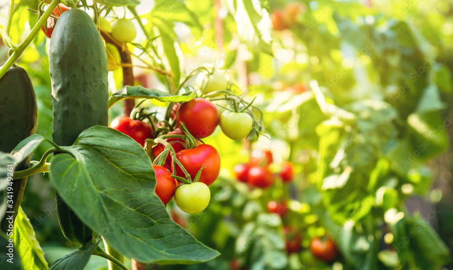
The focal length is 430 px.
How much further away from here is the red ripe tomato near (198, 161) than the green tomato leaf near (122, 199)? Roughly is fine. approx. 89 mm
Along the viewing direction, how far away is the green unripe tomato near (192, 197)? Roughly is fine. approx. 405 mm
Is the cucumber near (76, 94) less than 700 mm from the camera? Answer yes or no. yes
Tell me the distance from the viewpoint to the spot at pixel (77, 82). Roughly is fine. approx. 378 mm
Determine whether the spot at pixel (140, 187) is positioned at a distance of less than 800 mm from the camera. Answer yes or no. yes
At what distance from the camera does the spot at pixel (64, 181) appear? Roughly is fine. approx. 328 mm
